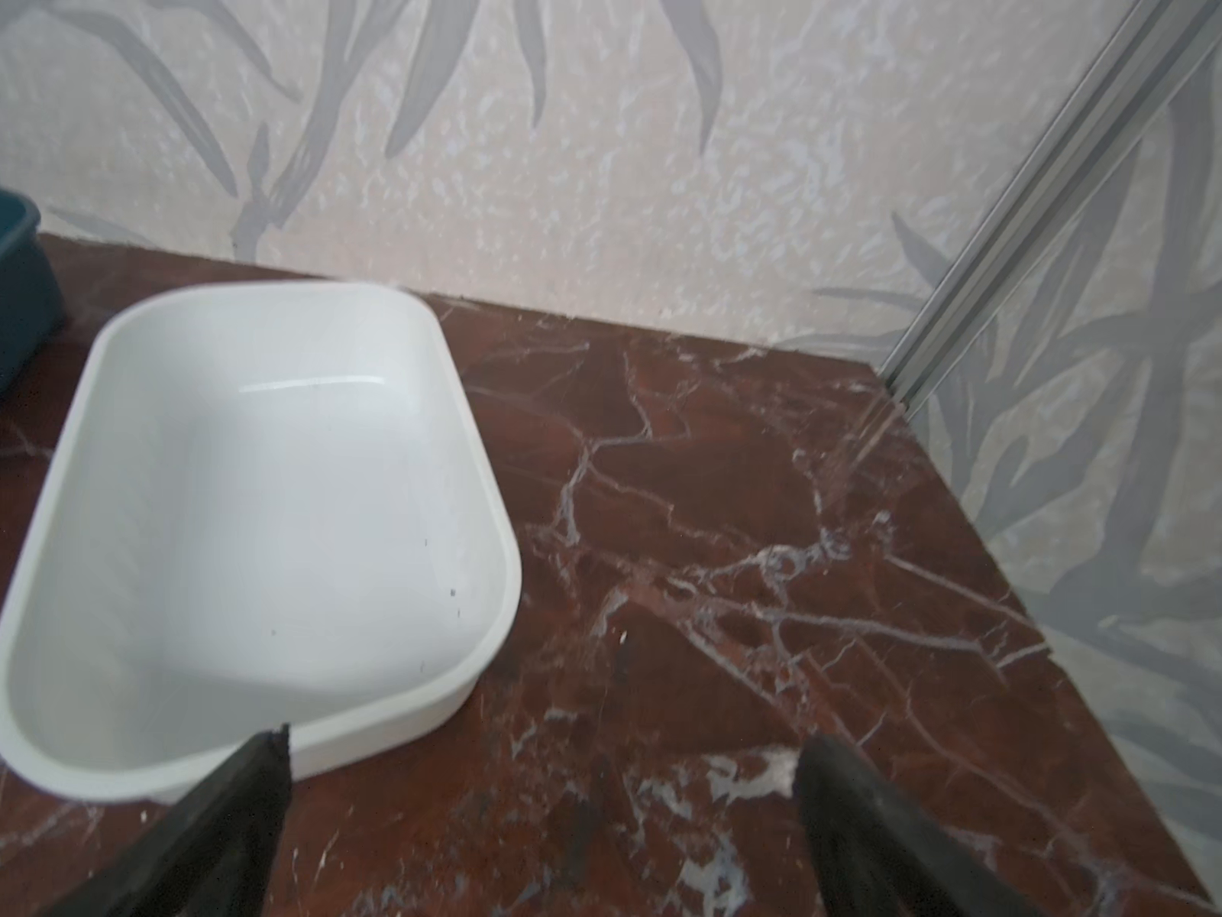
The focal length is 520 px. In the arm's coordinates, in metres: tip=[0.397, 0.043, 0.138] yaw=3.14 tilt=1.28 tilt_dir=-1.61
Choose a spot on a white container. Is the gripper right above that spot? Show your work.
White container: pixel (266, 568)
Where the gripper would land: (486, 895)
Error right in the picture ≈ -0.112 m
Error up in the picture ≈ 0.114 m
Picture right, in the arm's axes = (cos(yaw), sin(yaw)) = (cos(3.14), sin(3.14)) = (-1.000, 0.002)
Picture up, in the arm's axes = (-sin(yaw), cos(yaw)) = (-0.002, -1.000)
Move = error right × picture right + error up × picture up = -0.112 × (-1.000, 0.002) + 0.114 × (-0.002, -1.000) = (0.112, -0.114) m
Target = tip + move = (0.397, 0.043) + (0.112, -0.114) = (0.509, -0.071) m
Length of the move = √(0.112² + (-0.114)²) = 0.160 m
Lined up (within 0.02 m)? 0.160 ≥ 0.02, so no
